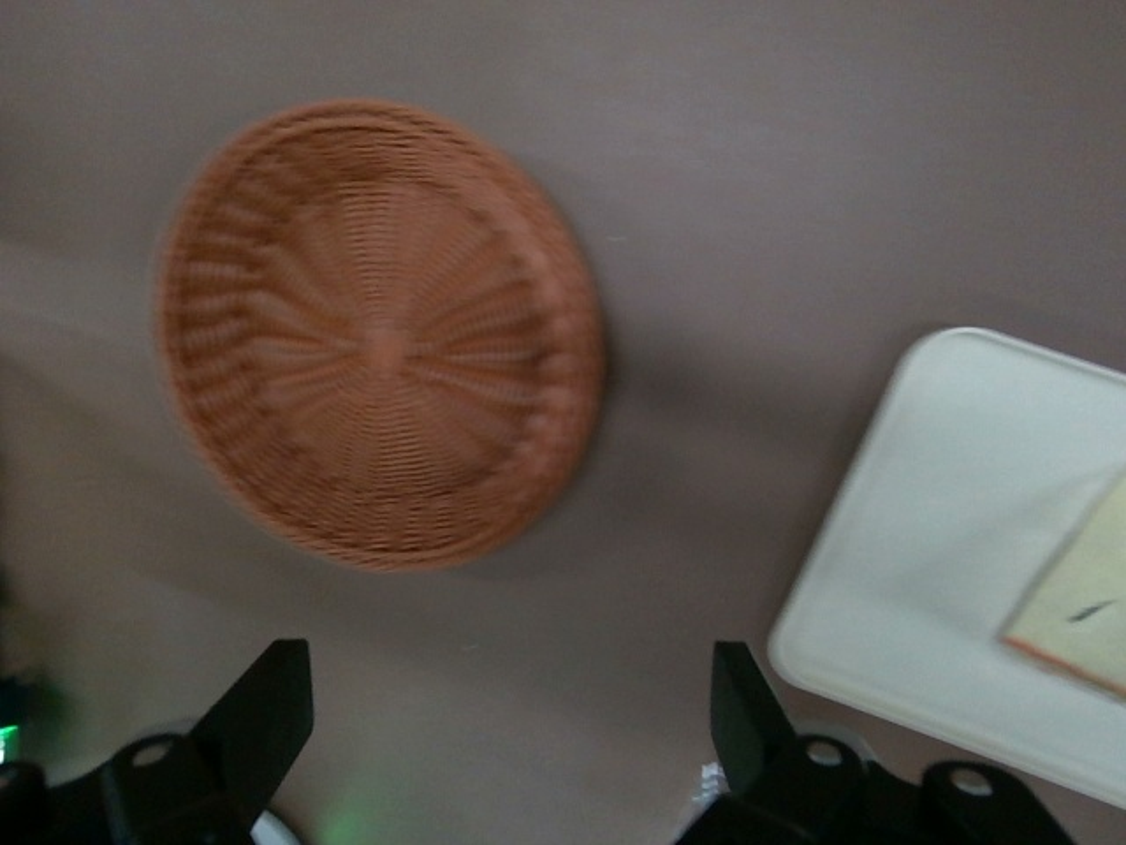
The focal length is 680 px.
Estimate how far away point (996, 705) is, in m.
0.464
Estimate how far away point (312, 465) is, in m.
0.498
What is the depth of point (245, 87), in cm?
45.0
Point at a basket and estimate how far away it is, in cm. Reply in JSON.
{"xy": [380, 333], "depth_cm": 46.6}
